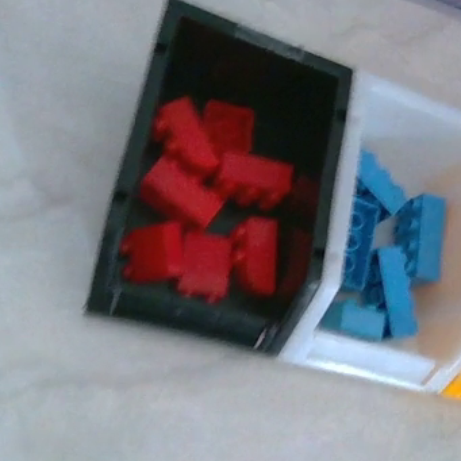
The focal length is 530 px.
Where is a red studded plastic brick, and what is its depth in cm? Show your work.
Location: (169, 188)
Opposite edges: (149, 173), (210, 222)
Apparent size = sqrt((210 - 149)**2 + (222 - 173)**2) = 78 px
Physical size ~ 4.7 cm
Depth = focal length * physical size / apparent size = 530 * 4.7 / 78 = 31.9 cm
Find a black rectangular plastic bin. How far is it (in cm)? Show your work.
Location: (204, 56)
Opposite edges: (193, 332), (262, 34)
Apparent size = sqrt((262 - 193)**2 + (332 - 34)**2) = 306 px
Physical size ~ 18.0 cm
Depth = focal length * physical size / apparent size = 530 * 18.0 / 306 = 31.2 cm
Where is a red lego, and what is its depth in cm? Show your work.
Location: (256, 235)
Opposite edges: (252, 292), (255, 216)
Apparent size = sqrt((255 - 252)**2 + (292 - 216)**2) = 76 px
Physical size ~ 4.8 cm
Depth = focal length * physical size / apparent size = 530 * 4.8 / 76 = 33.5 cm
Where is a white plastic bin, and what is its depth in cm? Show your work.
Location: (435, 150)
Opposite edges: (377, 379), (450, 108)
Apparent size = sqrt((450 - 377)**2 + (379 - 108)**2) = 281 px
Physical size ~ 18.4 cm
Depth = focal length * physical size / apparent size = 530 * 18.4 / 281 = 34.7 cm
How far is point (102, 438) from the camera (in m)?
0.323
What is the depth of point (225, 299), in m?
0.353
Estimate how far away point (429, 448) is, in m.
0.392
